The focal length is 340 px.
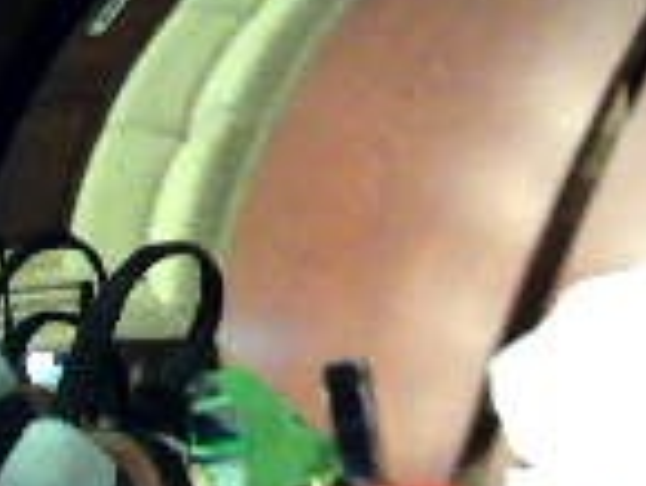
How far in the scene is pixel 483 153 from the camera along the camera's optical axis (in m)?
0.33

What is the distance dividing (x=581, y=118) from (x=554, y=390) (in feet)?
0.87

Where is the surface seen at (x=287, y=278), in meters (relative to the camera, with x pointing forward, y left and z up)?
(0.521, 0.051, -0.049)

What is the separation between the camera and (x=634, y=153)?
0.755ft

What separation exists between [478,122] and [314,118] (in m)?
0.30

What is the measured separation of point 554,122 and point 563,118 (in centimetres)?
1.0

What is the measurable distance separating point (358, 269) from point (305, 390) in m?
0.18

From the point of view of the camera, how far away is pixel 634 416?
0.511 ft

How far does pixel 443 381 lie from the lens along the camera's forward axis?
0.951ft

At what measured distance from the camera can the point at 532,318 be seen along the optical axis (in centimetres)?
26.3

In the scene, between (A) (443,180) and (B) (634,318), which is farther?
(A) (443,180)

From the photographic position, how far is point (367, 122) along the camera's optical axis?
47.7 centimetres

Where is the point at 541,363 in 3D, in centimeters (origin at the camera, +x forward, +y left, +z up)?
(22.7, -17.6, -9.4)

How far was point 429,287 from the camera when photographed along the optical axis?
0.33 m

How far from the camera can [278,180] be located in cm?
60.2

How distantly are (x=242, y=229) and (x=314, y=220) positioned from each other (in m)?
0.21

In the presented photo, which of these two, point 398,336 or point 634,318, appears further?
point 398,336

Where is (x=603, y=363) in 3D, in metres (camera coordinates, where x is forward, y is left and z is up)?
(0.189, -0.214, -0.084)

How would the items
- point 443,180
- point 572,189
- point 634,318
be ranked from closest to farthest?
1. point 634,318
2. point 572,189
3. point 443,180

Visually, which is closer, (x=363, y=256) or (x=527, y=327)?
(x=527, y=327)

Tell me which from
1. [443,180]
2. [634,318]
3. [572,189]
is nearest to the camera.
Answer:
[634,318]

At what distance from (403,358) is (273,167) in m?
0.42

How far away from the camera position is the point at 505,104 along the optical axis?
33.2 cm
